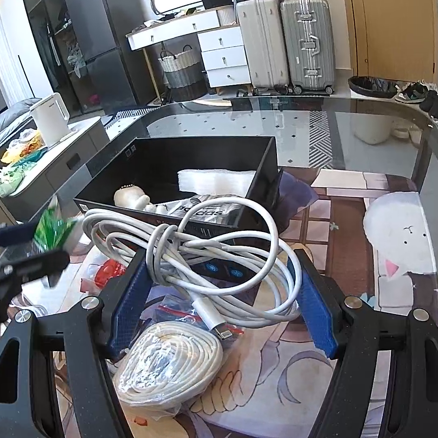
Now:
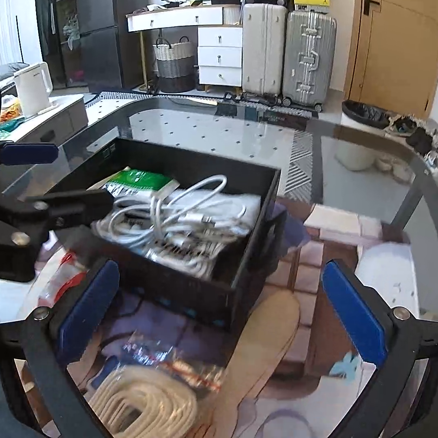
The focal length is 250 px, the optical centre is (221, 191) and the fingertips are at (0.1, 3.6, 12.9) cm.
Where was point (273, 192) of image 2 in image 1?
[269, 155]
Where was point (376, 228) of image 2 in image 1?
[381, 181]
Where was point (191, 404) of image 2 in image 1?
[216, 348]
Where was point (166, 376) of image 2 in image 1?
[194, 327]
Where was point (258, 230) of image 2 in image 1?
[257, 187]
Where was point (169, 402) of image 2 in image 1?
[195, 348]
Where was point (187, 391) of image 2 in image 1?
[212, 337]
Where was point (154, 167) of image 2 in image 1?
[172, 157]
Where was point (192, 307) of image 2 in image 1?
[212, 261]
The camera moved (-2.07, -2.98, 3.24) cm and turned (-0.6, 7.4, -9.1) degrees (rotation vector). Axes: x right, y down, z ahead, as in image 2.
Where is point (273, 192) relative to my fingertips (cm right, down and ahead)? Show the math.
In image 1: (269, 155)
Lens distortion: small
Without the rotation = (269, 155) rotated by (0.6, -7.4, 9.1) degrees = (242, 158)
Parallax in y = 158 - 192 = -34 px
Pixels from centre = 158 - 191 = -33 px
Depth = (focal length * move down - pixels from centre * move ahead) / parallax = (250 * (-2.98) - (-33) * 3.24) / (-34) = (-745 - (-106.92)) / (-34) = -638.08 / (-34) = 18.8 cm
Right of the camera = (x - centre x) * depth / focal length = (273 - 221) * 18.8 / 250 = 3.9 cm
Down from the camera = (y - centre y) * depth / focal length = (192 - 191) * 18.8 / 250 = 0.1 cm
From the fingertips = (right, down, depth) - fingertips = (3.9, 0.1, 18.8) - (0.1, 3.6, 12.9) = (3.8, -3.5, 5.9) cm
Between the fingers? no
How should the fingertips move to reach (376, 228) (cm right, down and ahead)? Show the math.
In image 1: (381, 181)
Lens distortion: significant, but it mostly cancels in the depth
Without the rotation = (381, 181) rotated by (0.6, -7.4, 9.1) degrees = (339, 200)
Parallax in x = 339 - 376 = -37 px
Pixels from centre = 339 - 221 = 118 px
Depth = (focal length * move right - pixels from centre * move ahead) / parallax = (250 * (-2.07) - 118 * 3.24) / (-37) = (-517.5 - 382.32) / (-37) = -899.82 / (-37) = 24.3 cm
Right of the camera: about 17.8 cm
Down from the camera: about 4.2 cm
From the fingertips = (right, down, depth) - fingertips = (17.8, 4.2, 24.3) - (0.1, 3.6, 12.9) = (17.7, 0.6, 11.4) cm
Between the fingers? no
